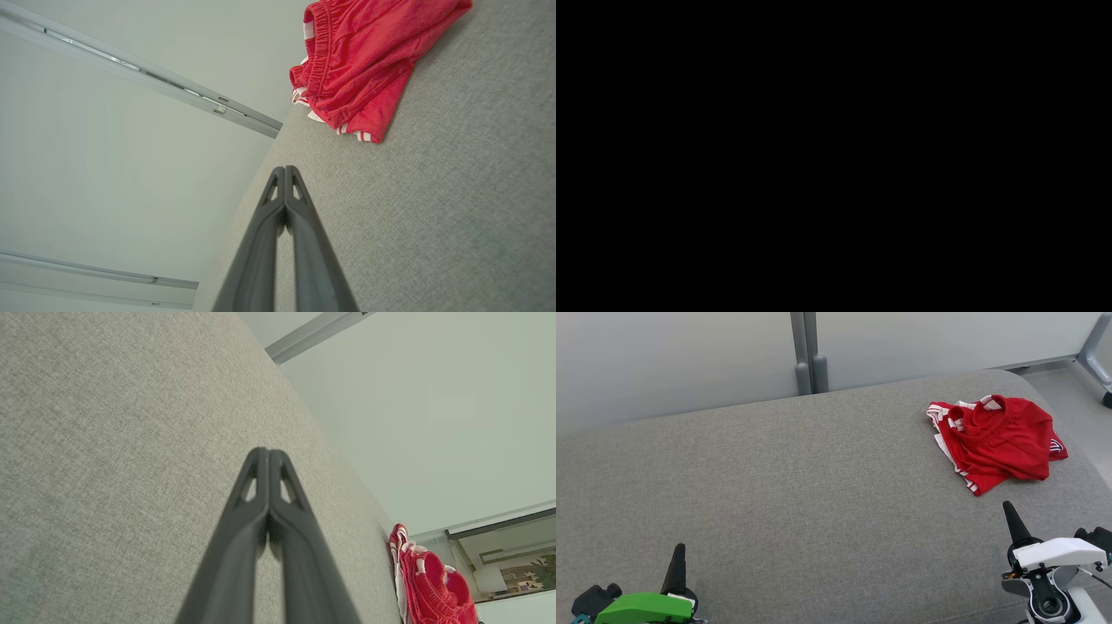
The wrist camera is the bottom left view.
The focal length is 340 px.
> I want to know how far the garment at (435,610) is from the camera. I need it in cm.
48.0cm
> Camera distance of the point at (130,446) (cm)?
17.8cm
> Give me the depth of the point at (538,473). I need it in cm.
107.1cm
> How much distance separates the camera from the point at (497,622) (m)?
3.700m
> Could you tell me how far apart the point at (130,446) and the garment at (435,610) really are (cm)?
46.9cm
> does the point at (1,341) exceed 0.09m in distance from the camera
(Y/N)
Y
